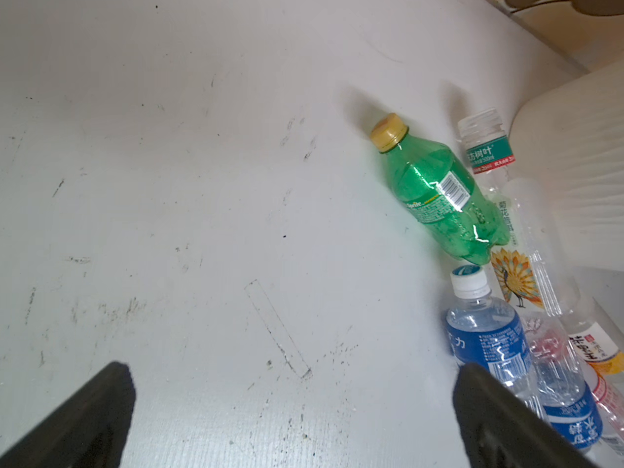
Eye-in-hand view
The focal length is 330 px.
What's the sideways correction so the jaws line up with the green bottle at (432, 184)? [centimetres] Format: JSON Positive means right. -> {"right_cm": 12.0}
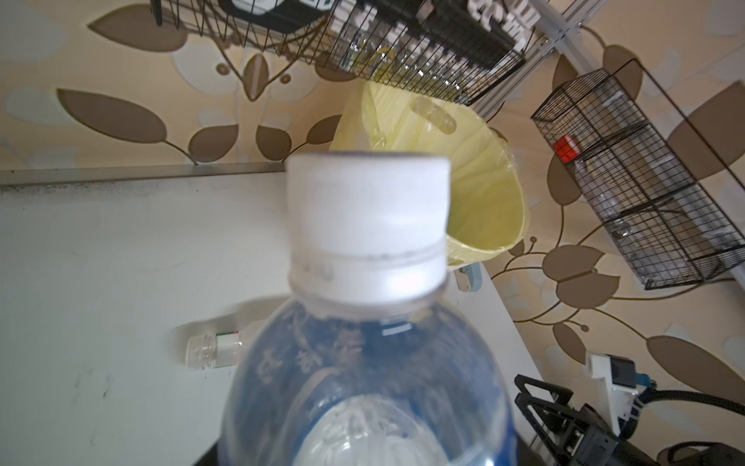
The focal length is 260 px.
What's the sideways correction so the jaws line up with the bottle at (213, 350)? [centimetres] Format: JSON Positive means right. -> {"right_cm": -21.2}
